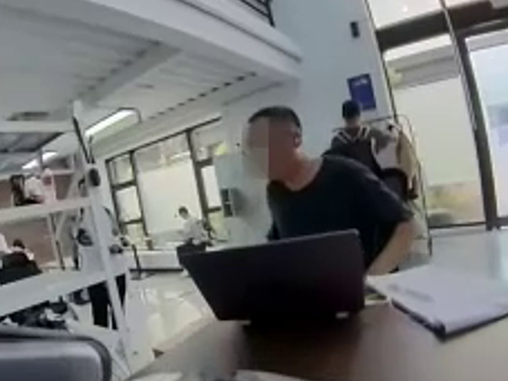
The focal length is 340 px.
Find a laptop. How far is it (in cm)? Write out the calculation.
Location: (312, 276)
Edges: (202, 294), (364, 271)
Size in pixels = √((364 - 202)² + (294 - 271)²) = 164 px
True size ≈ 28.8 cm
Depth = focal length · true size / size in pixels = 340 · 28.8 / 164 = 59.7 cm
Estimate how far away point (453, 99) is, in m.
3.399
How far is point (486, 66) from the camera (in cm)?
313.3
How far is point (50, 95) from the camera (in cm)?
334.8
